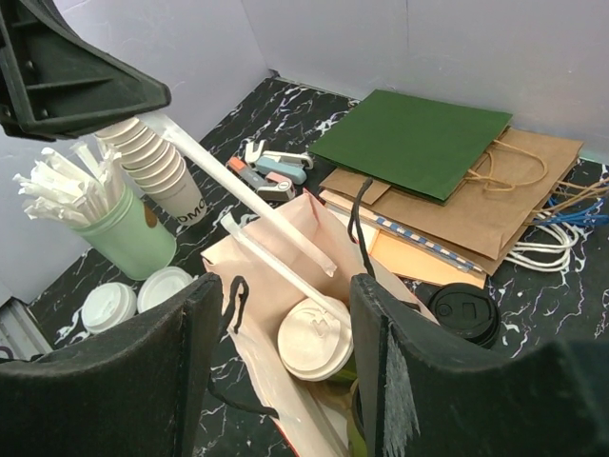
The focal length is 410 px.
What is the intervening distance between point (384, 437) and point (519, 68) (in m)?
0.659

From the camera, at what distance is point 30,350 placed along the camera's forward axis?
0.690 metres

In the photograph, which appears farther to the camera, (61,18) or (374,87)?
(374,87)

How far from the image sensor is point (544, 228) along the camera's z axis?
560mm

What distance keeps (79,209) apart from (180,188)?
0.538ft

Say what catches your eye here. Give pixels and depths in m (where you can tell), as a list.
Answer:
- white wrapped straw (243, 195)
- takeout coffee (461, 312): 0.492 m
- flat brown paper bags (481, 205): 0.563 m
- white-lidded cup (314, 337): 0.429 m

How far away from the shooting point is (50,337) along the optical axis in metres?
0.694

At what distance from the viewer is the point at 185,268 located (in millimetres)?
703

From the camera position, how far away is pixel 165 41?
79.7cm

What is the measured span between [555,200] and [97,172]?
639mm

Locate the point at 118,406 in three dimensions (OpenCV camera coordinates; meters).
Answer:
(-0.030, 0.028, 0.065)

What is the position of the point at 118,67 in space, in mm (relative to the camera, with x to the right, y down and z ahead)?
(-116, -100, 256)

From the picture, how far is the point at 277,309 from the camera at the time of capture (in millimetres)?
436

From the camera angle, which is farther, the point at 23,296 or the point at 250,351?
the point at 23,296

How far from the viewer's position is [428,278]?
0.567 meters

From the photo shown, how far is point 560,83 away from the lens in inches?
22.83

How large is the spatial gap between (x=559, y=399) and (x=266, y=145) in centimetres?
80.6

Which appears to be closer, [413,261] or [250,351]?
[250,351]
